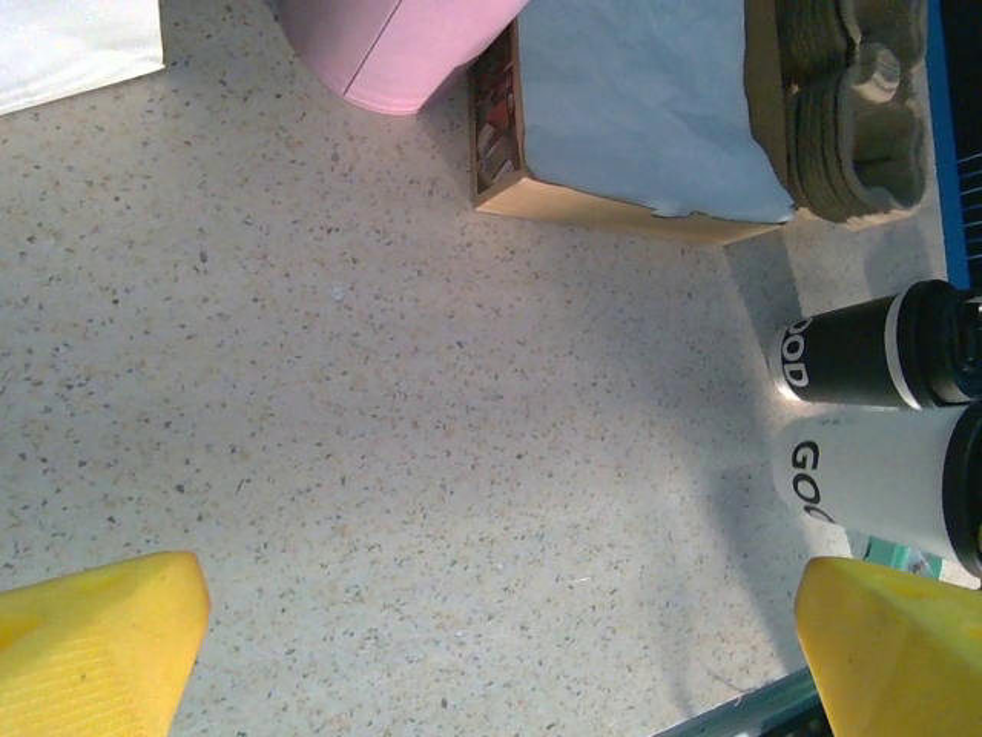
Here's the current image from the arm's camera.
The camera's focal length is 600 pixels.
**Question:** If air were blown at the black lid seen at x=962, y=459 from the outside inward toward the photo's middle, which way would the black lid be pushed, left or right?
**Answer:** left

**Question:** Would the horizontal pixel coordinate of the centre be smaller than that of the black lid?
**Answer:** yes

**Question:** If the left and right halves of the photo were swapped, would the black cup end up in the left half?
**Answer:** yes

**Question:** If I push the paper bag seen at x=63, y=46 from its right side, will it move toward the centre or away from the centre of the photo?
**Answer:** away from the centre

